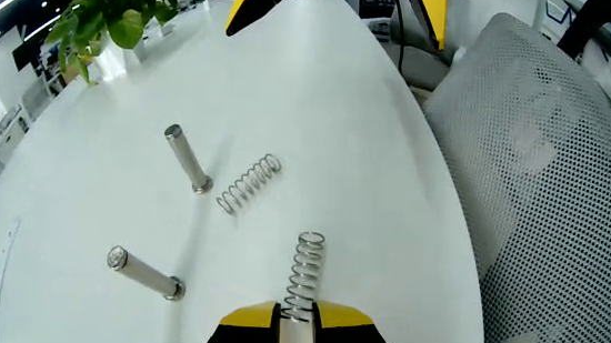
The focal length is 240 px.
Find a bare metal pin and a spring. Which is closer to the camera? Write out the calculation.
Bare metal pin: at (121, 261), depth ≈ 8.3 cm
Spring: at (254, 178), depth ≈ 17.5 cm
Comparison: 8.3 < 17.5
Closer to the camera: bare metal pin
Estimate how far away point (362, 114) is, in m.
0.21
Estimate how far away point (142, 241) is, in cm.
15.1
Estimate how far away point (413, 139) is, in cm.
19.1
